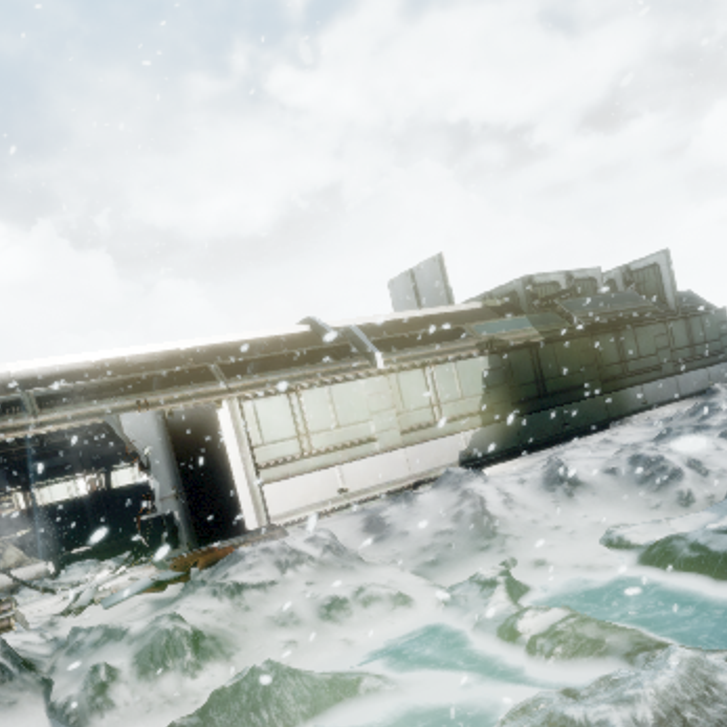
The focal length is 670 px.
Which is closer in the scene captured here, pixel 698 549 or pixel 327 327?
pixel 698 549

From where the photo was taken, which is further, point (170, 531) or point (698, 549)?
point (170, 531)

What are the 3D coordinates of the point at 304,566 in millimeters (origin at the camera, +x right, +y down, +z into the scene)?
(-899, 3156, 9990)

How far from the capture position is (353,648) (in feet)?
26.3

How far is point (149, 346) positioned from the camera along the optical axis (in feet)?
53.2

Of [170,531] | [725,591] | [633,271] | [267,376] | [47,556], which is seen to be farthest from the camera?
[633,271]

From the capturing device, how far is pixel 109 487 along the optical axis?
20.0 m

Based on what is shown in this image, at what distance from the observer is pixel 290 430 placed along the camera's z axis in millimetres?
14136

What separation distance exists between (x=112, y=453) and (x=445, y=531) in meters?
12.7

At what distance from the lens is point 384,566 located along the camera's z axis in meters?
10.8

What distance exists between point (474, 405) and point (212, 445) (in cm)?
672

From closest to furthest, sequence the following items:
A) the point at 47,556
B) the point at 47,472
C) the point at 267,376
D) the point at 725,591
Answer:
the point at 725,591
the point at 267,376
the point at 47,556
the point at 47,472

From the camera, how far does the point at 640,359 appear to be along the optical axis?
20.4 meters

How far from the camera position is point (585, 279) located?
22712 millimetres

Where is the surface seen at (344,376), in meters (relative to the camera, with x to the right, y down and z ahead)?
(-0.41, 0.39, 15.40)

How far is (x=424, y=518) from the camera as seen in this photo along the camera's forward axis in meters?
12.0

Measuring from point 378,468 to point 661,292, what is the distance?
1334 cm

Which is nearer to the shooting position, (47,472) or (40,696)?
(40,696)

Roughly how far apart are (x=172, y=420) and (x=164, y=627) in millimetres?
5922

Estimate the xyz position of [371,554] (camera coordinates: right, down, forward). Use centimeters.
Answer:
(15, 340, 1146)

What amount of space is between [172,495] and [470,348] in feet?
28.2

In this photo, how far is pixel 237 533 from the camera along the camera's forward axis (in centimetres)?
1327

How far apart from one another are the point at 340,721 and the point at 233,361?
985 cm
